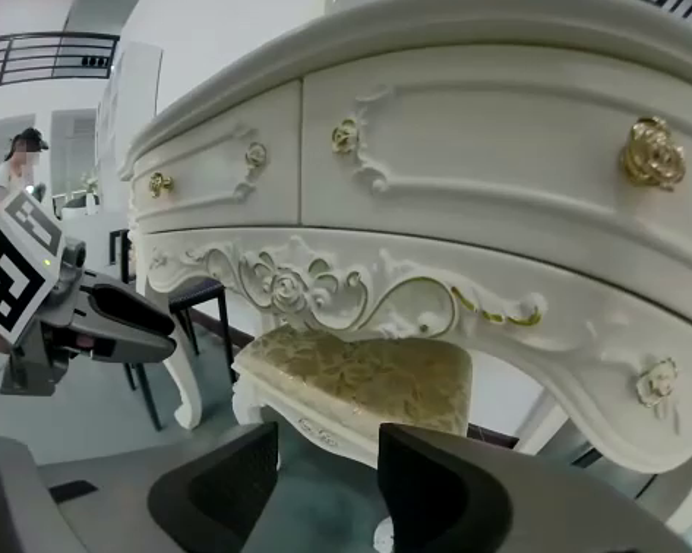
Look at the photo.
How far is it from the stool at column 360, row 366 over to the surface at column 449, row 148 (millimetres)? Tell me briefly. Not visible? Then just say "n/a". Around 262 mm, point to point.
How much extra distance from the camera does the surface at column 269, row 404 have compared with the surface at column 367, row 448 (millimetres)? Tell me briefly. 92 mm.
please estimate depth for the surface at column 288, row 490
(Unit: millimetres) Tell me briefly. 383 mm, roughly.
